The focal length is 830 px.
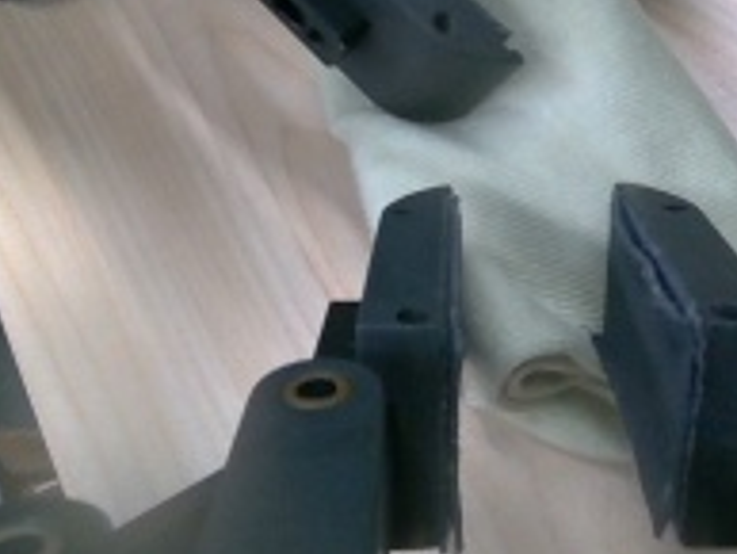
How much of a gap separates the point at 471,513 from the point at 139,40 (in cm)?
13.8

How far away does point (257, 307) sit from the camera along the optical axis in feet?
0.505

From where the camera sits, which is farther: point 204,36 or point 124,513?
point 204,36

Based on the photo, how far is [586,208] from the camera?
9.5cm

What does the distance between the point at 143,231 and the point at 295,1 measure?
93 mm

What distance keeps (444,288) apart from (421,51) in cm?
3.0

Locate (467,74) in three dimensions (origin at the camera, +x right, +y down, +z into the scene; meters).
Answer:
(0.011, -0.023, 0.092)

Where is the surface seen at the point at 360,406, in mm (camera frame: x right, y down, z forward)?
(0, 10, 64)

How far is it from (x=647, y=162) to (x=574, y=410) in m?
0.039

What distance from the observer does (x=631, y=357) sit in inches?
3.24

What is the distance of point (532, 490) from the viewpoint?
4.72 inches

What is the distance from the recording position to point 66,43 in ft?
0.694

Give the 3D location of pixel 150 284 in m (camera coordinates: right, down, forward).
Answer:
(-0.042, 0.001, 0.167)

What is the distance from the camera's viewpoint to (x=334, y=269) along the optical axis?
0.492 feet

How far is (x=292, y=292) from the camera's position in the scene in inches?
5.99

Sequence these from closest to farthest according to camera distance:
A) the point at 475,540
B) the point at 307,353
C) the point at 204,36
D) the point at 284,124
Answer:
the point at 475,540 → the point at 307,353 → the point at 284,124 → the point at 204,36

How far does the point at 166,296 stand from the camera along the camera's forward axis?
164mm

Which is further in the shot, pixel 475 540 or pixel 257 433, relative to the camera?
pixel 475 540

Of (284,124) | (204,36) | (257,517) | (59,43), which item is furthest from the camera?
(59,43)

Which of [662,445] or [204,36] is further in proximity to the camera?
[204,36]

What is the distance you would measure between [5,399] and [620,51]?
0.220 m

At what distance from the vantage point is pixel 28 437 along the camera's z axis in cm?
24.2
